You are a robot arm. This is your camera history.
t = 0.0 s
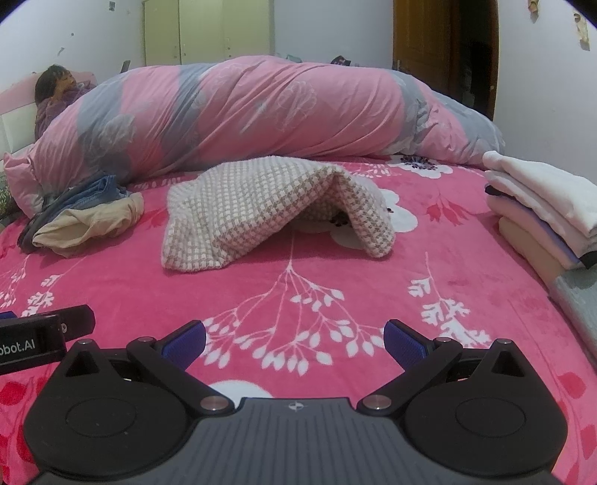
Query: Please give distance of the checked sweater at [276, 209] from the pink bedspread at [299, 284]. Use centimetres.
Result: About 10.7 cm.
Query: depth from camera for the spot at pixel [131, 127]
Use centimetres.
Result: About 56.2 cm.
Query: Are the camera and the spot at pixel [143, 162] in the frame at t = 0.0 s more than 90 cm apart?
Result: No.
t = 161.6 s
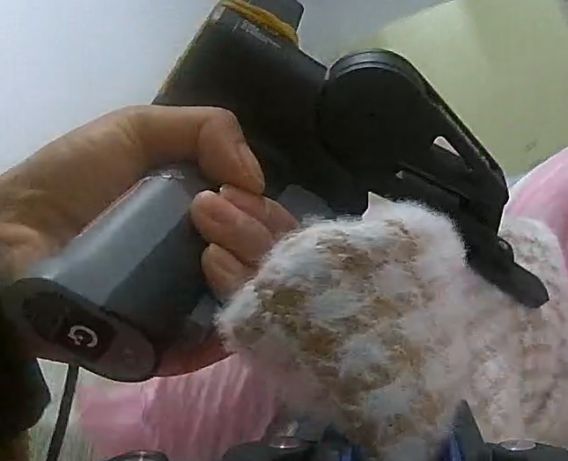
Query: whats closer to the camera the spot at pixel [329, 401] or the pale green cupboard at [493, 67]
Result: The spot at pixel [329, 401].
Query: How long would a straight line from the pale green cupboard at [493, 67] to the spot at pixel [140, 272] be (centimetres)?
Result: About 232.5 cm.
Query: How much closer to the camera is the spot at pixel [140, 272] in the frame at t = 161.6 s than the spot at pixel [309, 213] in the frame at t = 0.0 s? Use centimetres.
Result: 30.4 cm.
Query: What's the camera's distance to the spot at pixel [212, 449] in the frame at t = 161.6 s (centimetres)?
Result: About 86.7 cm.
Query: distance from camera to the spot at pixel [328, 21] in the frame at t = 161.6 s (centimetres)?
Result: About 310.1 cm.
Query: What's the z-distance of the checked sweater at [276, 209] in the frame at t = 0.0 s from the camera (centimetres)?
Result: About 38.1 cm.
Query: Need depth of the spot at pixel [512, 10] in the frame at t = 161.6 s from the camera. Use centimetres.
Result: About 224.1 cm.
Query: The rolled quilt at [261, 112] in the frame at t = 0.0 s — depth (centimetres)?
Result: About 62.9 cm.
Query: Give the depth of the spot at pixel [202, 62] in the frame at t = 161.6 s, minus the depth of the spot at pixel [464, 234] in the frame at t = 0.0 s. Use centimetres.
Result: -22.8 cm.
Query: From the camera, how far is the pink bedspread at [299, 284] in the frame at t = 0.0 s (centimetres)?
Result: About 37.6 cm.
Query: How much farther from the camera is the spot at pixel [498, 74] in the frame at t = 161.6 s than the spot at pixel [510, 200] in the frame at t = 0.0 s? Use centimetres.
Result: 187.1 cm.
